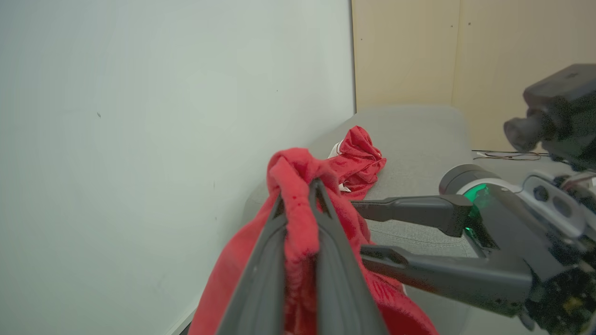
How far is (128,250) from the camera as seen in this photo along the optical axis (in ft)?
1.519

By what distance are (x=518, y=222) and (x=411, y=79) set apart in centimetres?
132.2

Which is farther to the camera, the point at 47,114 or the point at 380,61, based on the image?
the point at 380,61

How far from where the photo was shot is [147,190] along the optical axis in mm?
488

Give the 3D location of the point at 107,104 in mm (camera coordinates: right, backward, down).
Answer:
(-349, -411, -116)

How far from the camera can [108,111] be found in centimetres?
41.3

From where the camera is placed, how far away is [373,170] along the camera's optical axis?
51.9 cm

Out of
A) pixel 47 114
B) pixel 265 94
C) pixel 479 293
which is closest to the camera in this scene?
pixel 479 293

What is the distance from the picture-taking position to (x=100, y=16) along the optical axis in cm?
38.5

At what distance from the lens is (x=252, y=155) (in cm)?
77.0

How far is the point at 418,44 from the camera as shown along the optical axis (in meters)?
1.171

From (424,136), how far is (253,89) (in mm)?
571

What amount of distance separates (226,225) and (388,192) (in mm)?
464

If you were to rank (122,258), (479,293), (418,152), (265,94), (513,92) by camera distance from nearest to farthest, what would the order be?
1. (479,293)
2. (122,258)
3. (418,152)
4. (265,94)
5. (513,92)

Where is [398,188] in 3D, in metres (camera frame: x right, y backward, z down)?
(0.223, -0.518, 0.047)

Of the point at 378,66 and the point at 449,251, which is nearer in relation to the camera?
the point at 449,251

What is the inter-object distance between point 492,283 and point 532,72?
1.435 metres

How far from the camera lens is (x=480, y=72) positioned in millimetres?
1115

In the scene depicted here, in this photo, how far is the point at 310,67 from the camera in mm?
1028

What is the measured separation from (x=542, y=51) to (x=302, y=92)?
110.4cm

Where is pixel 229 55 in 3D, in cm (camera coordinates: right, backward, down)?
(-19.6, -65.1, -31.9)

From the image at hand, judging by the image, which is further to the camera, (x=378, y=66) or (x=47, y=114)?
(x=378, y=66)

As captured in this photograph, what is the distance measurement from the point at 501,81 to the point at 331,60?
0.837 metres
